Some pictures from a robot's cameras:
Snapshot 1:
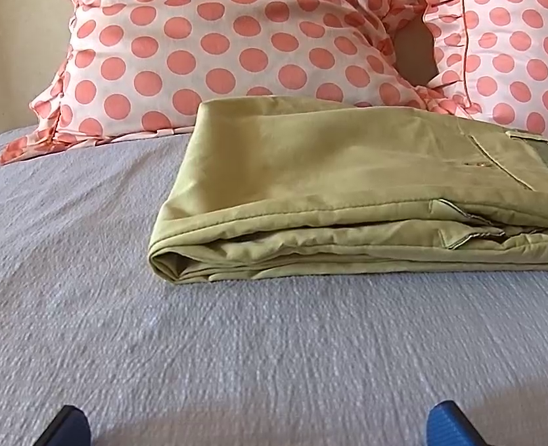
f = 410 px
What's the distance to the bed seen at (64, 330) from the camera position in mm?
About 141 mm
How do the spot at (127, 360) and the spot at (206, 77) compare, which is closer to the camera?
The spot at (127, 360)
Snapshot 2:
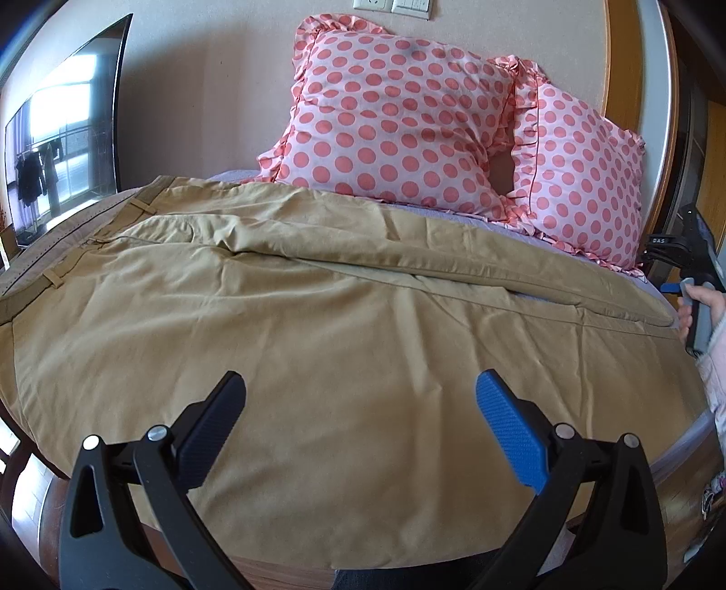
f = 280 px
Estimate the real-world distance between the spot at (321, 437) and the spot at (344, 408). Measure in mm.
About 20 mm
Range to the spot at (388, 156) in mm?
About 402 mm
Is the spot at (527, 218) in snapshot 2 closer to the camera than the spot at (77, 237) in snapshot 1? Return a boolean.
False
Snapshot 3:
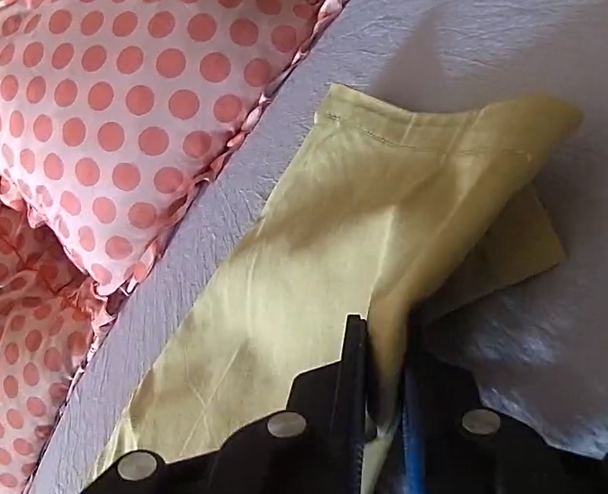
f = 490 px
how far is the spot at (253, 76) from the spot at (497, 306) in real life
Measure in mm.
About 376 mm
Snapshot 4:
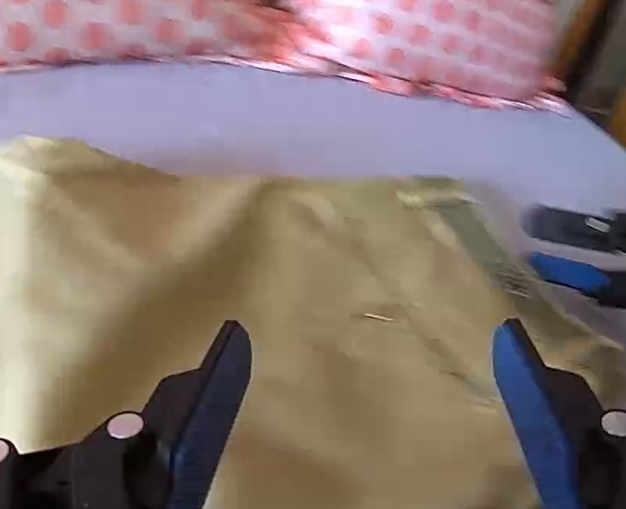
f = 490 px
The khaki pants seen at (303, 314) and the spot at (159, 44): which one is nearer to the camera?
The khaki pants seen at (303, 314)
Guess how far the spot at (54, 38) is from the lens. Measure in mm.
About 353 mm
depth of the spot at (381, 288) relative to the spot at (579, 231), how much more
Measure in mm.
About 58 mm
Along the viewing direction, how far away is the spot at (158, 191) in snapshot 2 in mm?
About 306 mm
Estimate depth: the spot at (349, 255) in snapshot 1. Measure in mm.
About 172 mm
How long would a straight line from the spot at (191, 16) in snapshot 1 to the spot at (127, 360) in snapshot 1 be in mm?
About 371 mm
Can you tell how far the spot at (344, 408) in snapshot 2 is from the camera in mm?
About 132 mm
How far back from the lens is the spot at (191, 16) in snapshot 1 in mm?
About 382 mm
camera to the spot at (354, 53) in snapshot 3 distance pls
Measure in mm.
About 324 mm
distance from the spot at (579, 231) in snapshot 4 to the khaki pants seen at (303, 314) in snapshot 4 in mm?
About 150 mm
